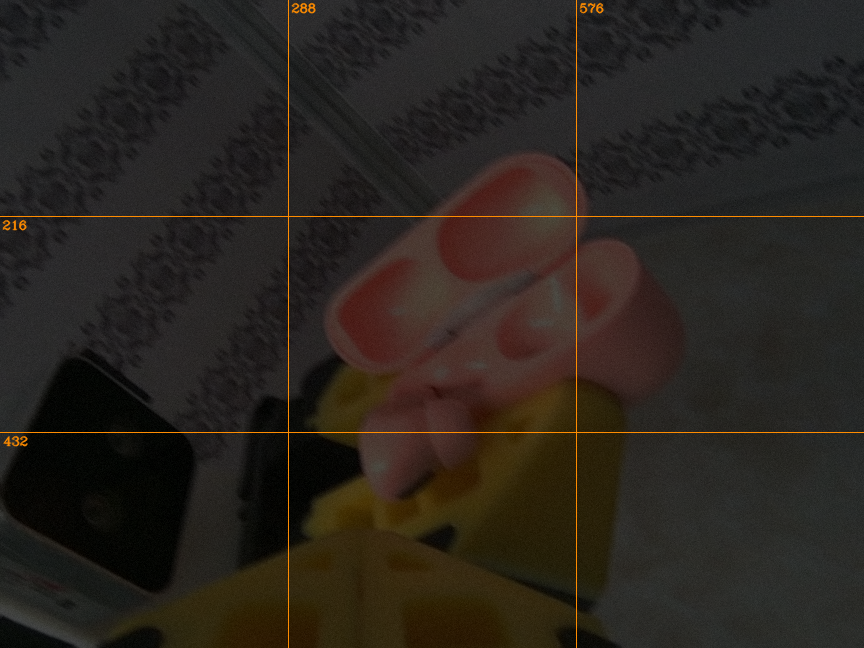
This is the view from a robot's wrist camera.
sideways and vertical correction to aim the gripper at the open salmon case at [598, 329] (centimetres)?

Shift 4.0 cm to the right and 2.6 cm up.

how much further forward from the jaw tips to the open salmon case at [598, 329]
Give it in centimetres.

Roughly 2.5 cm.

